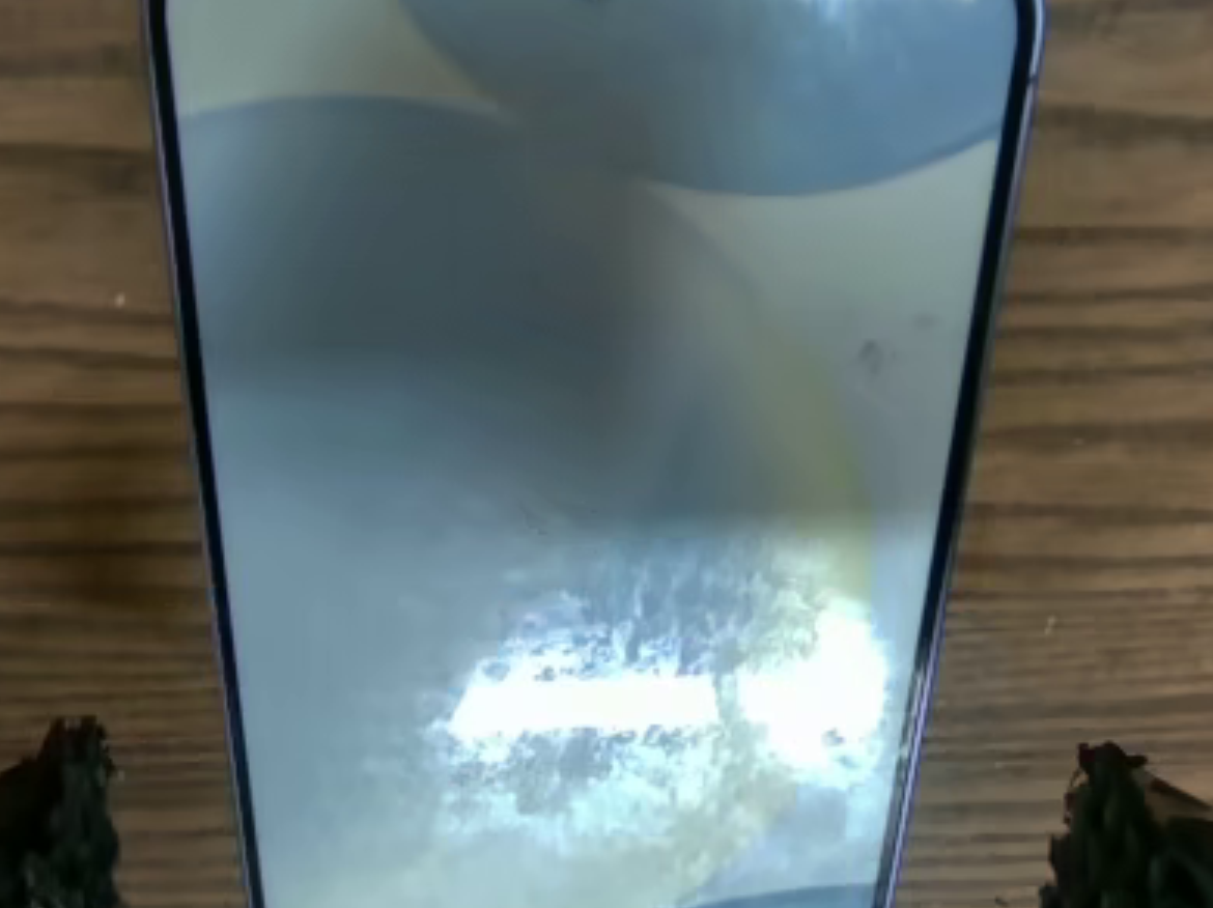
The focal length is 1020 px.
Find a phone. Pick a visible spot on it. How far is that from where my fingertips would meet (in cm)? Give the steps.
Where the fingertips would meet: pixel (589, 810), depth ~ 9.5 cm
Phone: pixel (592, 144), depth ~ 8.9 cm
Ahead = object depth - fingertip depth = 8.9 - 9.5 = -0.6 cm
Right of the fingertips ~ 0.0 cm
Down from the fingertips ~ -6.1 cm
Total distance = sqrt(ahead**2 + right**2 + down**2) = sqrt((-0.6)**2 + 0.0**2 + (-6.1)**2) = 6.1 cm
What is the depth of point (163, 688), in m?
0.116
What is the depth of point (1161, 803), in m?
0.082
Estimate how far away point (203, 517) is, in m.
0.102
